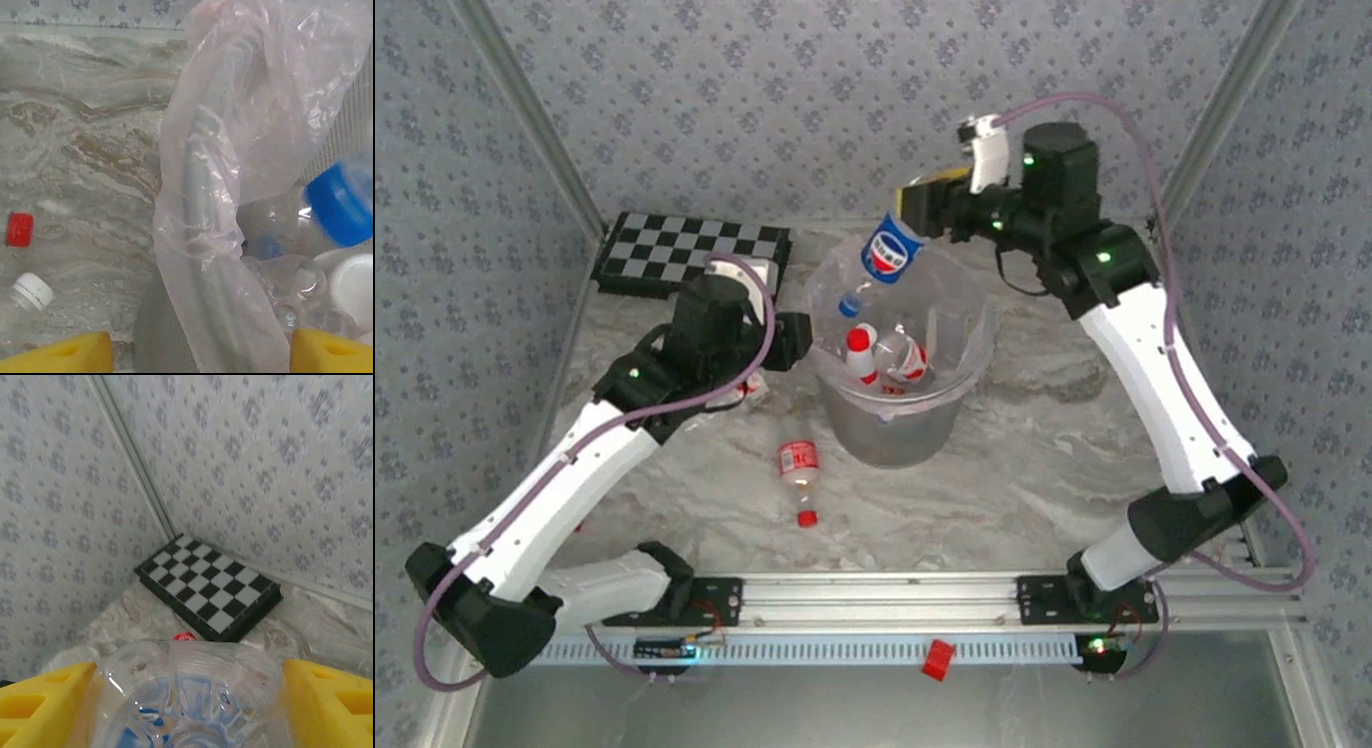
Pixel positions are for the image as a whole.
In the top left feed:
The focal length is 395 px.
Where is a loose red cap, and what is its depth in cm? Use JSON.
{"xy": [20, 228], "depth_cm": 33.8}
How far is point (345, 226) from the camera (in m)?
0.14
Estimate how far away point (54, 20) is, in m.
0.54
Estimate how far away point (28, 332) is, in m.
0.34
